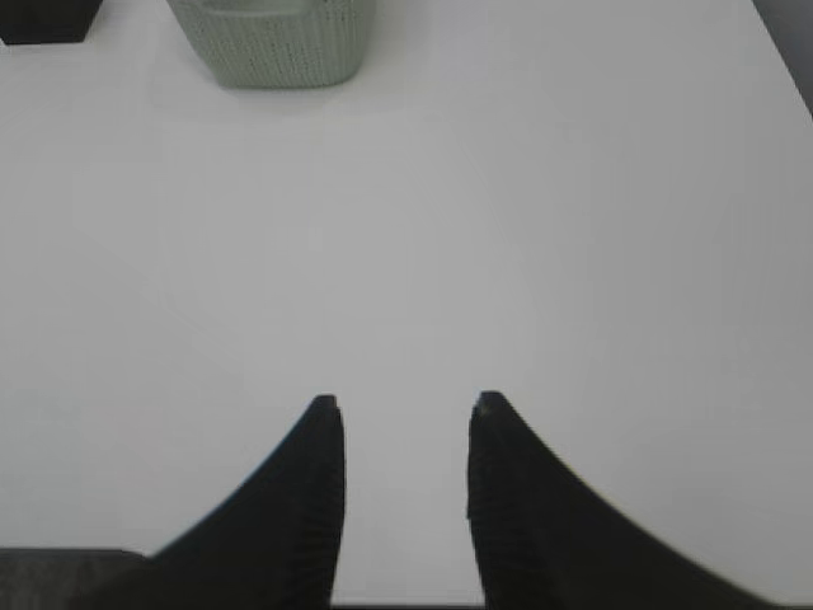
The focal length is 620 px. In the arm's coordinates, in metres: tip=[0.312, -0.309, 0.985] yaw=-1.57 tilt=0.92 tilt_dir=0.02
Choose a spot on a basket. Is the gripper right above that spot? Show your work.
Basket: pixel (272, 45)
Spot straight below the gripper: (411, 536)
Gap right in the image ≈ -0.094 m
Gap up in the image ≈ 0.336 m
Image right, in the arm's axes = (cos(yaw), sin(yaw)) = (cos(-1.57), sin(-1.57)) = (0.001, -1.000)
Image up, in the arm's axes = (-sin(yaw), cos(yaw)) = (1.000, 0.001)
Move = gap right × image right + gap up × image up = -0.094 × (0.001, -1.000) + 0.336 × (1.000, 0.001) = (0.336, 0.094) m
New position = tip + move = (0.312, -0.309) + (0.336, 0.094) = (0.648, -0.215) m
Distance to move = √(0.336² + 0.094²) = 0.349 m
Lined up (within 0.02 m)? 0.349 ≥ 0.02, so no
